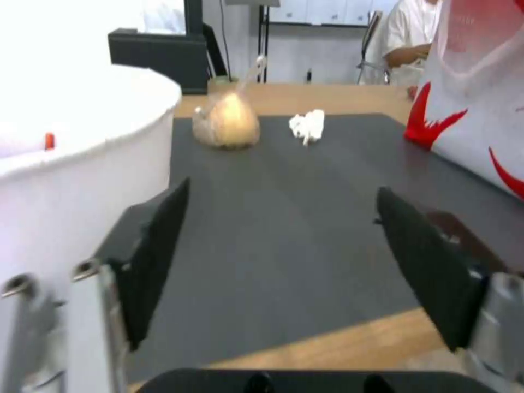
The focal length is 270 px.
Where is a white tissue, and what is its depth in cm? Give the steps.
Pixel: (308, 127)
Edge pixels: (292, 132), (323, 123)
Span in the image = √((323 − 292)² + (132 − 123)²) = 32 px
Physical span ≈ 5.4 cm
Depth = focal length × physical span / span in the image = 270 × 5.4 / 32 = 45.6 cm
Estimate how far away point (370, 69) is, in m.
2.251
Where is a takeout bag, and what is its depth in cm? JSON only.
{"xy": [466, 118], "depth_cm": 36.8}
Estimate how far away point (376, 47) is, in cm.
218.8
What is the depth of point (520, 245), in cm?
26.7
